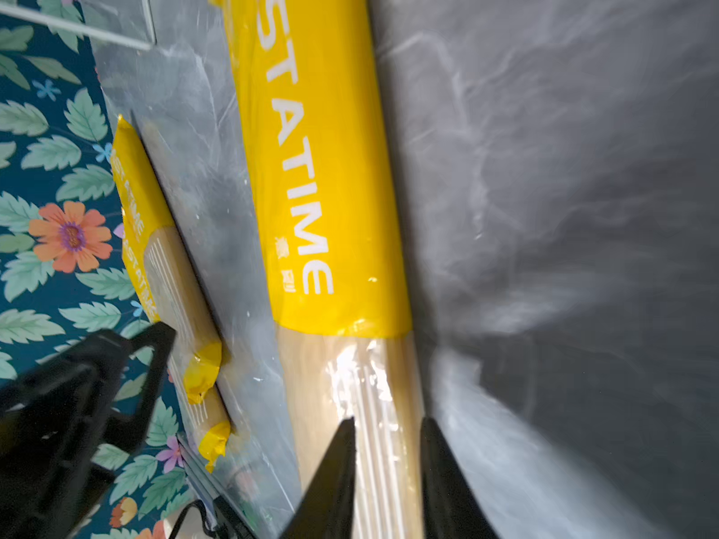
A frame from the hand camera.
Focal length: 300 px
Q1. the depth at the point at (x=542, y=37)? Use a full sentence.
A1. The distance from the camera to the point at (x=542, y=37) is 0.070 metres.

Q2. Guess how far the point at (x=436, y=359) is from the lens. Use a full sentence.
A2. From where the picture was taken, the point at (x=436, y=359) is about 0.114 metres away.

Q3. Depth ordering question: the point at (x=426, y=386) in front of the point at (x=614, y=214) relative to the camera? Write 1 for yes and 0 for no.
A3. 0

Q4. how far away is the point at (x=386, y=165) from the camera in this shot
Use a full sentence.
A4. Judging by eye, the point at (x=386, y=165) is 0.104 metres from the camera.

